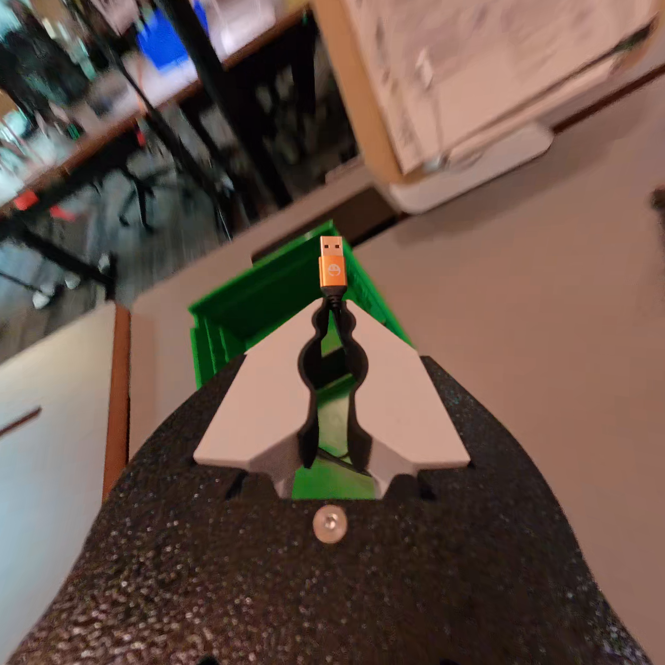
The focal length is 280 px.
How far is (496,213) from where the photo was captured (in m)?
0.387

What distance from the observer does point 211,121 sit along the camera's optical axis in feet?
8.530

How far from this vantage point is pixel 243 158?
84.33 inches

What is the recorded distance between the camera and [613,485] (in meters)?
0.236

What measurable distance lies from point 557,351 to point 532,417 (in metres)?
0.077

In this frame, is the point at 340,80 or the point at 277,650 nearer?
the point at 277,650

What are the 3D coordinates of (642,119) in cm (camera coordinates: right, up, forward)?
(41.5, 28.5, 37.3)

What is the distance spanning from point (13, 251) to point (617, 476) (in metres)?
4.474

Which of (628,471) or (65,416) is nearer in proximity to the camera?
(628,471)

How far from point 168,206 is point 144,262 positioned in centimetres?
54.0

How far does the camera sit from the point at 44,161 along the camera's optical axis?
1218 mm

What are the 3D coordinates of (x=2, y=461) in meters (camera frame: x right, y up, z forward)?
(-0.543, -0.213, 0.460)

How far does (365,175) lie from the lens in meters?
0.507

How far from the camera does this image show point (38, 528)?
1.244 feet

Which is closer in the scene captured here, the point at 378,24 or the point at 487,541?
the point at 487,541

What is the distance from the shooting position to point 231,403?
78 millimetres

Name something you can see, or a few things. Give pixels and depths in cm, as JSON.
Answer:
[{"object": "orange USB plug", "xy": [333, 271], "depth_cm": 13.7}]

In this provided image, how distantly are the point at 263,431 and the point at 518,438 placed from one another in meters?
0.294
